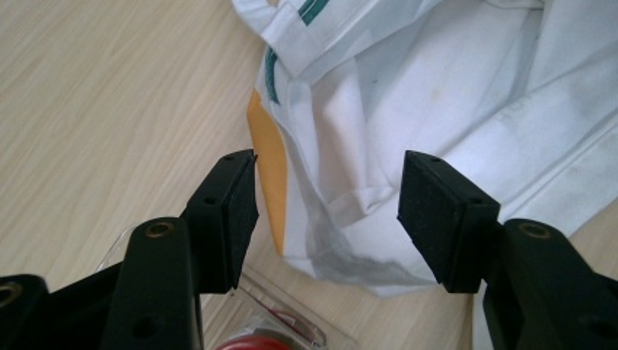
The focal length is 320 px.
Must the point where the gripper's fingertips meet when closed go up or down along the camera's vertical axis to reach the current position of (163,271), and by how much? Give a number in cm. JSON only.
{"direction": "down", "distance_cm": 1.7}

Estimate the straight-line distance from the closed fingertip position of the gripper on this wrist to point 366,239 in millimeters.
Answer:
93

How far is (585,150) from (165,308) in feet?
0.829

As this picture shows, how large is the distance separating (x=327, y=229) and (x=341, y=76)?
126 millimetres

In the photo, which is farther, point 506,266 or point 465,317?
point 465,317

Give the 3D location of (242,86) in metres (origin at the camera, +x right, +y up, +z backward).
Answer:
(-0.055, 0.073, -0.260)

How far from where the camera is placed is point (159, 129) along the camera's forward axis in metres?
0.258

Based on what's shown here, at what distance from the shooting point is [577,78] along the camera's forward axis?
21.0cm

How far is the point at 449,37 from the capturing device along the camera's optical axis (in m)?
0.257

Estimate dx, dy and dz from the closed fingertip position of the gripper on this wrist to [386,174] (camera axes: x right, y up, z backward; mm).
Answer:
(48, 3, -126)

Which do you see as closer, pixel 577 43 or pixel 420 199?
pixel 420 199

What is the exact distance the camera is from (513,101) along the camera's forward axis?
9.29 inches

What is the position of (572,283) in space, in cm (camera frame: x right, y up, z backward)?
(4.7, -1.9, -5.6)

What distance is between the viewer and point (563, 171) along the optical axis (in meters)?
0.206

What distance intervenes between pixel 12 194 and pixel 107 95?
0.109 metres

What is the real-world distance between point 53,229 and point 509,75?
380 millimetres

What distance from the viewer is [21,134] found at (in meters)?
0.265

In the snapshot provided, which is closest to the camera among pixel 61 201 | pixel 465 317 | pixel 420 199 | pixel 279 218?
pixel 420 199

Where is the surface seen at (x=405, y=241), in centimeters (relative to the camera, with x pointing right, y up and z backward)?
(6.0, -4.1, -19.5)

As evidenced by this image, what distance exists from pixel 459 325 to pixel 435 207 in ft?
0.570

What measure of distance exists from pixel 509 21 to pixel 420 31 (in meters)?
0.072

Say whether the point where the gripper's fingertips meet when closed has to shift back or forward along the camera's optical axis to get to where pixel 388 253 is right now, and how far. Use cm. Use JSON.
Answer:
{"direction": "forward", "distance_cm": 8.0}

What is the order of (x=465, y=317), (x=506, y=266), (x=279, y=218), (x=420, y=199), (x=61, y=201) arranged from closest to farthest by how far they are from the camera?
1. (x=506, y=266)
2. (x=420, y=199)
3. (x=279, y=218)
4. (x=465, y=317)
5. (x=61, y=201)

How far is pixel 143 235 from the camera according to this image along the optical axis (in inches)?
2.79

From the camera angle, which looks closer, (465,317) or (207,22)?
(465,317)

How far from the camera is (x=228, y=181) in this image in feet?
0.288

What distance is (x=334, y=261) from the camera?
0.151 m
